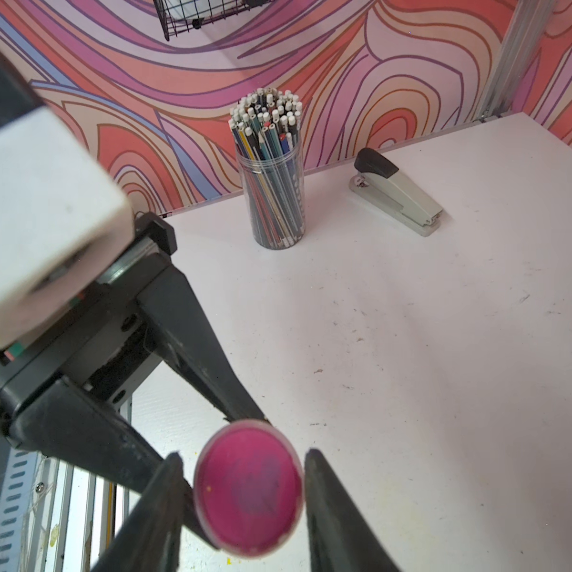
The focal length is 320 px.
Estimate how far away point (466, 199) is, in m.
0.481
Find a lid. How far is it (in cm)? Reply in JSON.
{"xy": [250, 469], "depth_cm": 9.2}
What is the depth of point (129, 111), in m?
0.513
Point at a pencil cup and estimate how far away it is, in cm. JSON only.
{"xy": [272, 179], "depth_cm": 40.1}
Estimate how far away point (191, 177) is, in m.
0.614
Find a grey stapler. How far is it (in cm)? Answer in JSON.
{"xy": [383, 185], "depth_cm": 47.4}
